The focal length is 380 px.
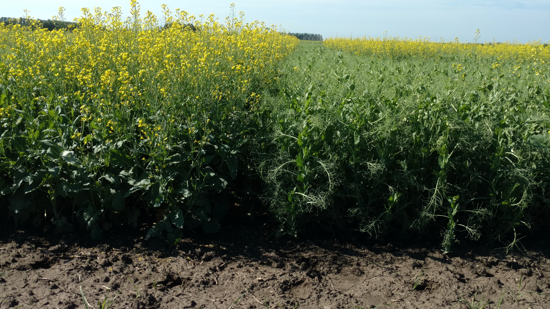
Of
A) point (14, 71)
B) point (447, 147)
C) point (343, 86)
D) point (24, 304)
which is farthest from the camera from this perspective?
point (343, 86)

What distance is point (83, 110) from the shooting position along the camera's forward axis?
3.61m

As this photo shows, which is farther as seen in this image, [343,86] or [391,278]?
[343,86]

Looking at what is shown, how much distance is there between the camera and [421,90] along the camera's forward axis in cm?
411

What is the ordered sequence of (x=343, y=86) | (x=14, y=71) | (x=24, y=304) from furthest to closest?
(x=343, y=86)
(x=14, y=71)
(x=24, y=304)

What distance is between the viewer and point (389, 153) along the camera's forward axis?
3133 millimetres

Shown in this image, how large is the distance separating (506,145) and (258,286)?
2349 millimetres

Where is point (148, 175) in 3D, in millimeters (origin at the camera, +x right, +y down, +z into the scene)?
(-1019, 173, 3142)

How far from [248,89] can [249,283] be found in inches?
102

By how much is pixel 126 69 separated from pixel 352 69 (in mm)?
5262

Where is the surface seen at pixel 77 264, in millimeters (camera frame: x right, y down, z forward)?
(-1480, 826, 2952)

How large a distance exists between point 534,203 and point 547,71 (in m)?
5.77

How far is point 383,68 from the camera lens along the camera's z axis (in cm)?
791

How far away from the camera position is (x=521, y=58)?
13417 millimetres

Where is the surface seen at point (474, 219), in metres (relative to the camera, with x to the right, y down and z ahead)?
(1.77, 0.57, 3.29)

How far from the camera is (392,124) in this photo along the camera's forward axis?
10.9ft

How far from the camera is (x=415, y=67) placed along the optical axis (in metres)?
9.32

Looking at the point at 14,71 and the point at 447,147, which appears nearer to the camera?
the point at 447,147

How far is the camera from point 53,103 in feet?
12.6

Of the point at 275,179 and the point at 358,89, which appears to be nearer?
the point at 275,179

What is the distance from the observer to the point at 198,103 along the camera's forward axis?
11.3 ft

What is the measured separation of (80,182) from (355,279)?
2.30 m

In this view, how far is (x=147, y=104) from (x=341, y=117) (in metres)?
1.79
